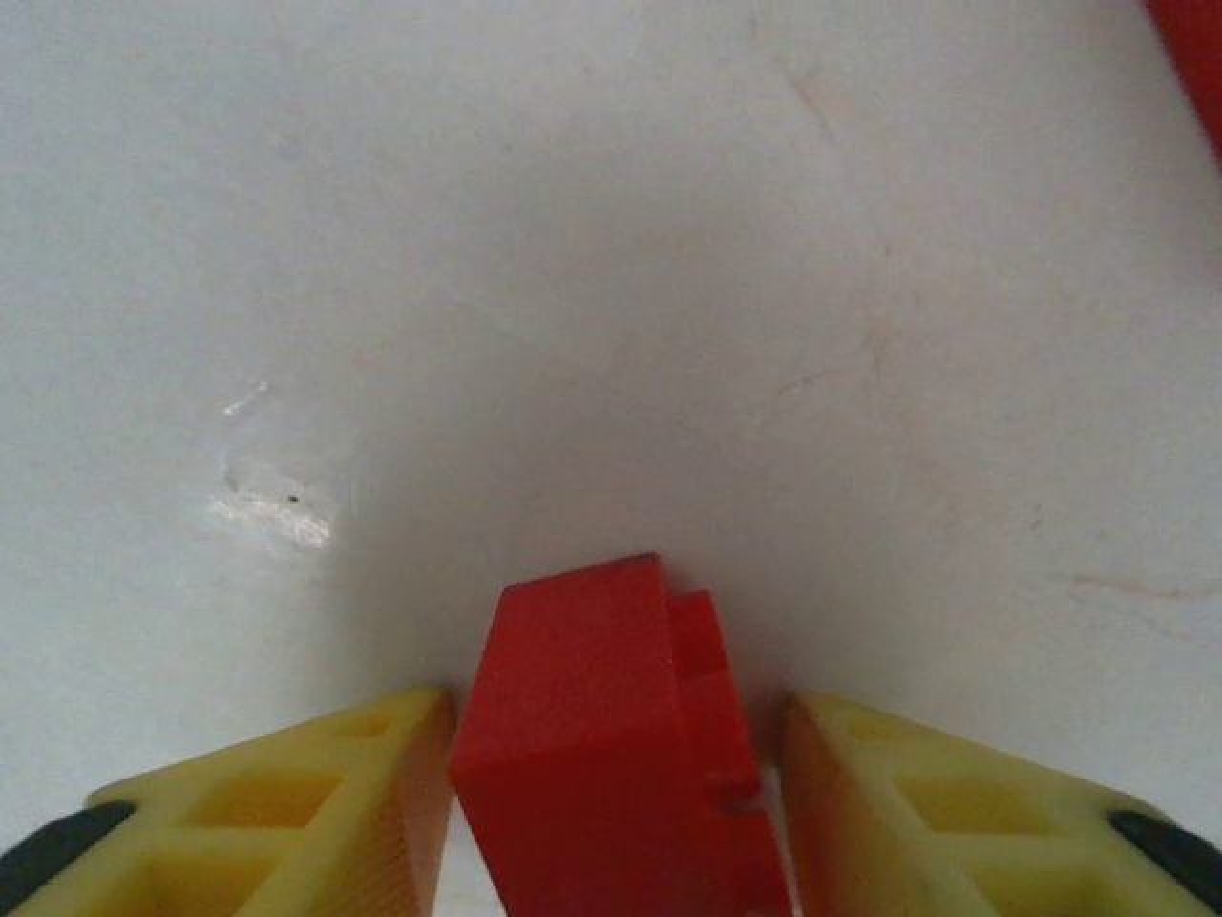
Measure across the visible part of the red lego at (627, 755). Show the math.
Actual size ≈ 2.4 cm
Edges: (459, 796), (747, 727)
Size in pixels = √((747 − 459)² + (796 − 727)²) = 296 px
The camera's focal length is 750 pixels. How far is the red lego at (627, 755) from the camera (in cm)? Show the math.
Depth = focal length × actual size ÷ size in pixels = 750 × 2.4 ÷ 296 = 6.1 cm
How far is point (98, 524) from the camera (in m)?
0.086
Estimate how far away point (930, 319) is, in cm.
7.8
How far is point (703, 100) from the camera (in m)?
0.072
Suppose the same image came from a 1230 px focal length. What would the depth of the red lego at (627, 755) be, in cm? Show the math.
Depth = focal length × actual size ÷ size in pixels = 1230 × 2.4 ÷ 296 = 10.0 cm
